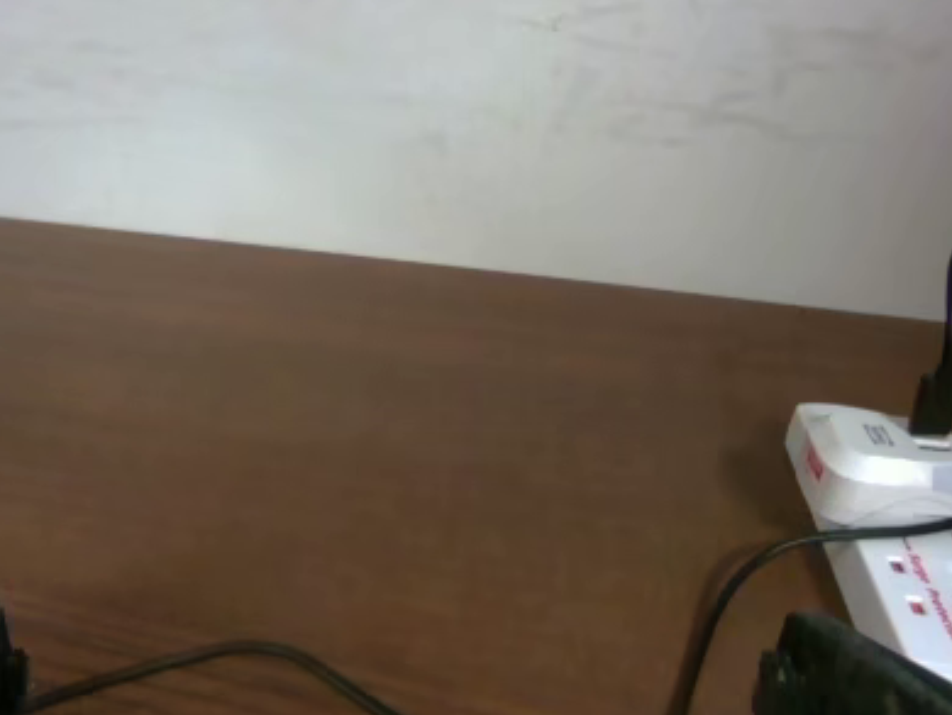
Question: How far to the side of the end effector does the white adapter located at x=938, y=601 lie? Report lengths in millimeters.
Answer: 206 millimeters to the right.

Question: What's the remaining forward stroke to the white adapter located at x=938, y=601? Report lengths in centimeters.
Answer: 16.3 centimeters.

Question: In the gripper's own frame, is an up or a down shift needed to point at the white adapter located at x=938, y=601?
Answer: Down.

